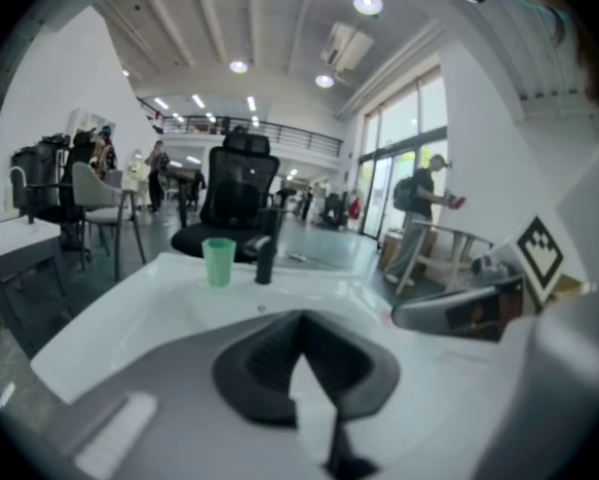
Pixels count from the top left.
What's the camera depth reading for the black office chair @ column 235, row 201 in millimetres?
Measured from the camera, the black office chair @ column 235, row 201 is 979 millimeters away.
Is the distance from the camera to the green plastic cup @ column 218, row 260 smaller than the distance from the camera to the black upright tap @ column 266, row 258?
yes
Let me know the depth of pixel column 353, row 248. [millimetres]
The camera is separated from pixel column 353, row 248 by 3037 millimeters.
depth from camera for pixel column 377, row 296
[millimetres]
The camera is separated from pixel column 377, row 296 by 368 millimeters.
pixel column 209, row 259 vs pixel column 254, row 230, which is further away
Of pixel column 209, row 259 and pixel column 254, row 230, the one sitting further away is pixel column 254, row 230.
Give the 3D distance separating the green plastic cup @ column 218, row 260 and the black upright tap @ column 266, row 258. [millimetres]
The Euclidean distance from the green plastic cup @ column 218, row 260 to the black upright tap @ column 266, row 258 measures 103 millimeters.
